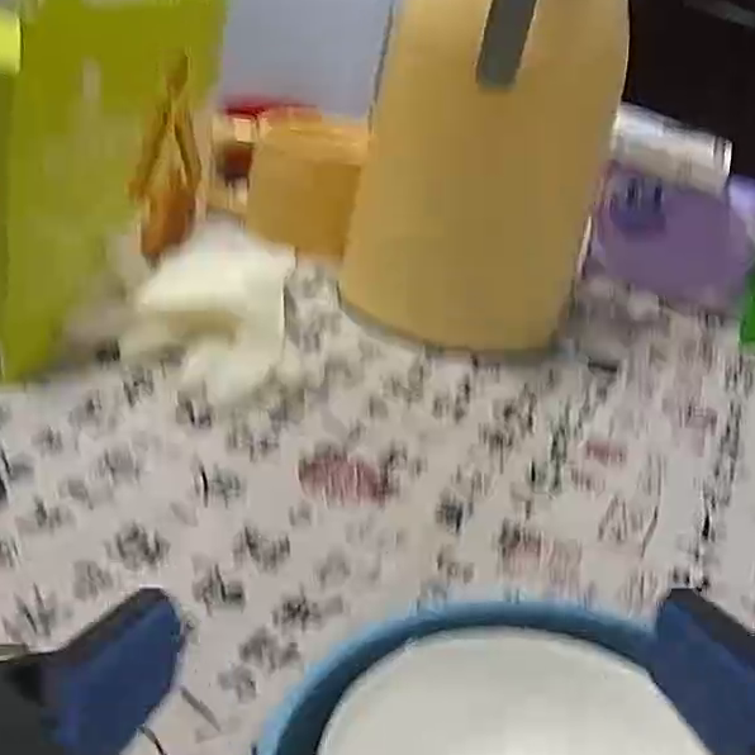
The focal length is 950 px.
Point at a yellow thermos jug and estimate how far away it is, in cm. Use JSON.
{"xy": [503, 74], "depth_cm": 48.5}
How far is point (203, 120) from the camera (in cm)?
56.6
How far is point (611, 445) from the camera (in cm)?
51.5
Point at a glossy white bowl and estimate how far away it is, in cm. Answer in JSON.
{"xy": [475, 748], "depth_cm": 24.9}
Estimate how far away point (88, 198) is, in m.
0.451
